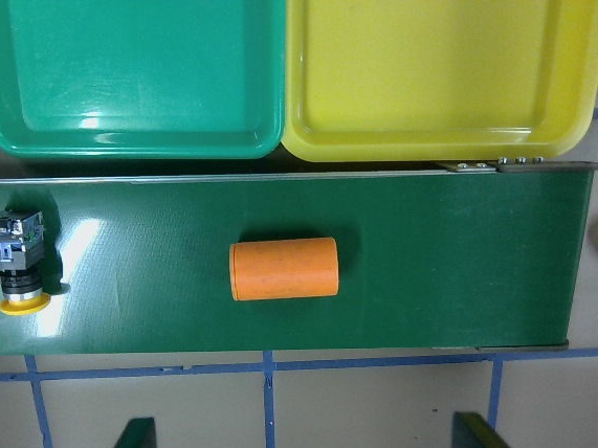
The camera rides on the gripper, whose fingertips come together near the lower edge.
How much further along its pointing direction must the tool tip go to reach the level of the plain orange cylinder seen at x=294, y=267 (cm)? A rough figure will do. 21 centimeters
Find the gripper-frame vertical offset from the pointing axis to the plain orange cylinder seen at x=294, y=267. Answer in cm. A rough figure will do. 2 centimeters up
